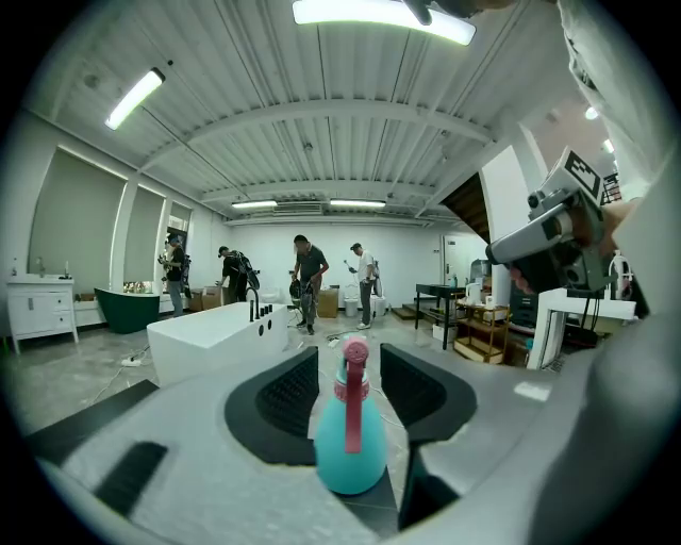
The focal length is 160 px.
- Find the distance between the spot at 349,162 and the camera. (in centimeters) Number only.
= 248.9
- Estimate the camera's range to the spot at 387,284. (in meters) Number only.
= 4.601
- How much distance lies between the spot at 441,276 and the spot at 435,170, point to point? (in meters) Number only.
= 3.252
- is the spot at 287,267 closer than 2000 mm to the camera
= no
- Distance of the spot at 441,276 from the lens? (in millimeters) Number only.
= 4611
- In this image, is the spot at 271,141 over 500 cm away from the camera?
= no
